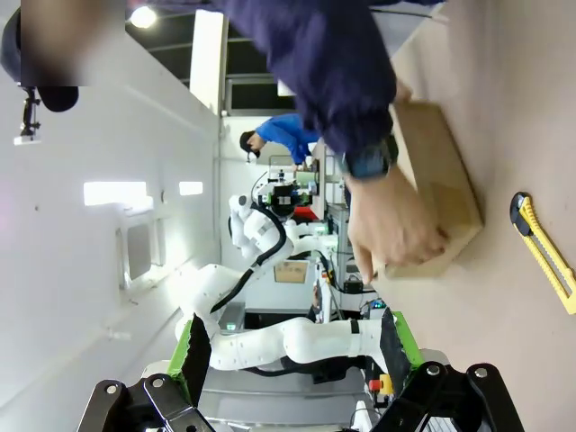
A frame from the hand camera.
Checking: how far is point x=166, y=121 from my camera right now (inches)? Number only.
140.9
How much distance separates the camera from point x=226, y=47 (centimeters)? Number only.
590.6
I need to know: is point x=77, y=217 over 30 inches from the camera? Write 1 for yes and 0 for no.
1
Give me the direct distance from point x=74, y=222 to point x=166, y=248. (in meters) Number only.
1.734
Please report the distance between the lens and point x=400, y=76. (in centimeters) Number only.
65.4
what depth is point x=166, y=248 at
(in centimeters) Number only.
368.6
